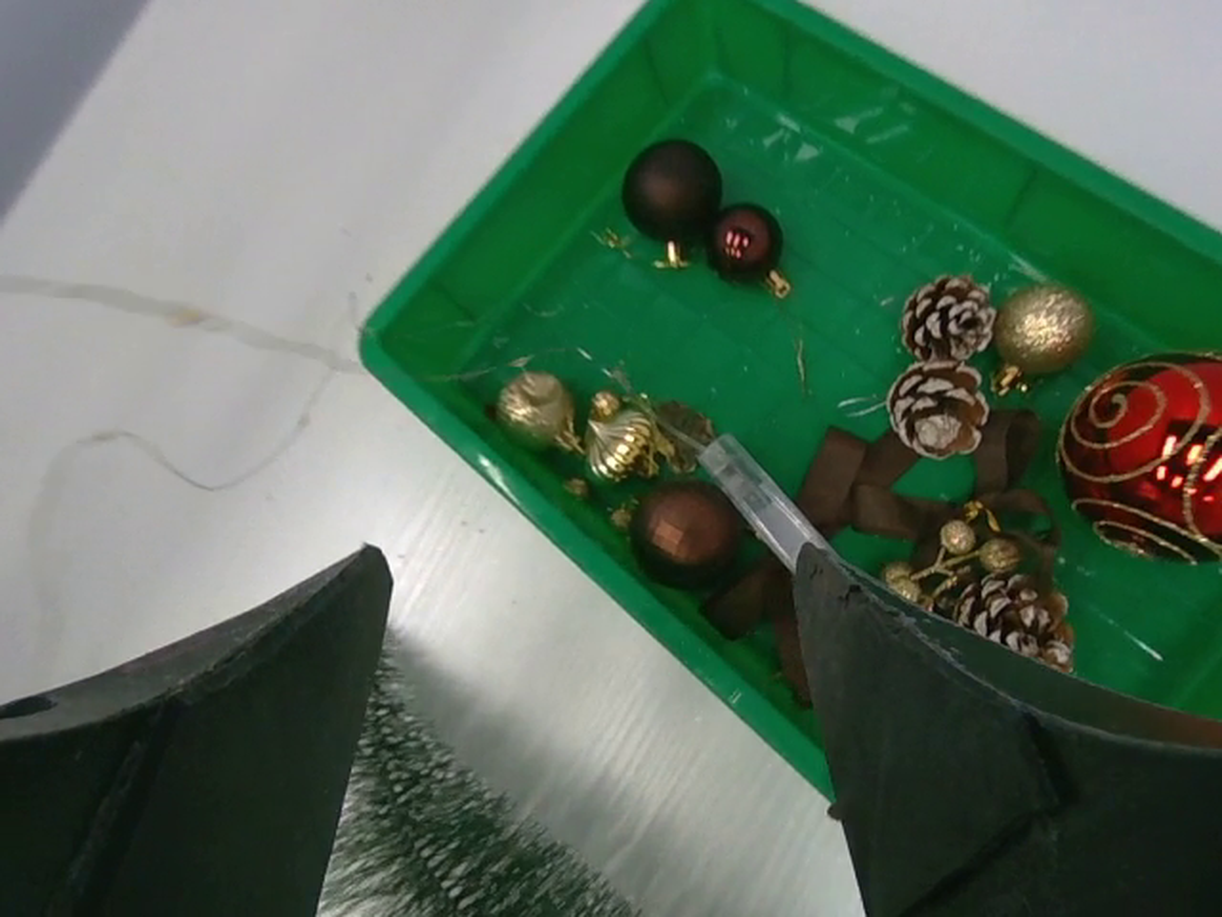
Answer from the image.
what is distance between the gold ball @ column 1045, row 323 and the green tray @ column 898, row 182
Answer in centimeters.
The 3D distance between the gold ball @ column 1045, row 323 and the green tray @ column 898, row 182 comes to 10.3 centimeters.
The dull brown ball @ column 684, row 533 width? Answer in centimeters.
From the image, the width of the dull brown ball @ column 684, row 533 is estimated at 4.6 centimeters.
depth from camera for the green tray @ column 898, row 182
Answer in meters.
Measured from the camera, the green tray @ column 898, row 182 is 0.353 meters away.
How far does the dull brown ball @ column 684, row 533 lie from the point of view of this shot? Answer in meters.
Seen from the camera, the dull brown ball @ column 684, row 533 lies at a depth of 0.305 meters.
